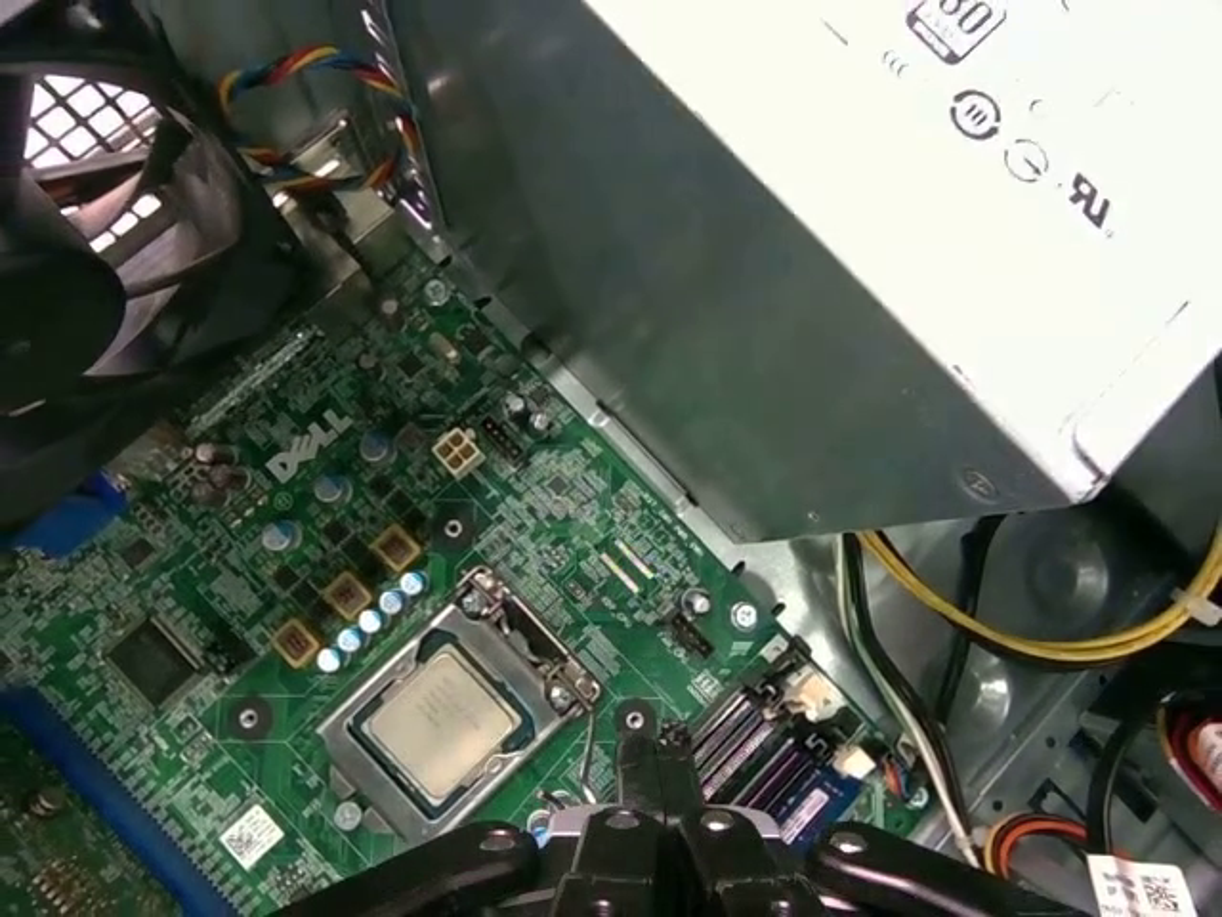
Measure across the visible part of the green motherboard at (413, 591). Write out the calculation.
Physical size ≈ 15.5 cm
Endpoints: (166, 831), (587, 424)
Apparent size = √((587 − 166)² + (831 − 424)²) = 586 px
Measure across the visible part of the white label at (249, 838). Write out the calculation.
Physical size ≈ 1.3 cm
Endpoints: (234, 854), (270, 818)
Apparent size = √((270 − 234)² + (854 − 818)²) = 51 px
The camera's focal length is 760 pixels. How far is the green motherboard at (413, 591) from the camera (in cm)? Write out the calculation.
Depth = focal length × physical size ÷ apparent size = 760 × 15.5 ÷ 586 = 20.1 cm
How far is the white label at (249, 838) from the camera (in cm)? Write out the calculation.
Depth = focal length × physical size ÷ apparent size = 760 × 1.3 ÷ 51 = 19.4 cm
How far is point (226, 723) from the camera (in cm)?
19.9
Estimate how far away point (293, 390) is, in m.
0.213
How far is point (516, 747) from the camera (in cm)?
20.1
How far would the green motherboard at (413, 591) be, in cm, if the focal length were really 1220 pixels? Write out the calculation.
Depth = focal length × physical size ÷ apparent size = 1220 × 15.5 ÷ 586 = 32.3 cm
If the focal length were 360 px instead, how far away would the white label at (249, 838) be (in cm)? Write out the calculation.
Depth = focal length × physical size ÷ apparent size = 360 × 1.3 ÷ 51 = 9.2 cm
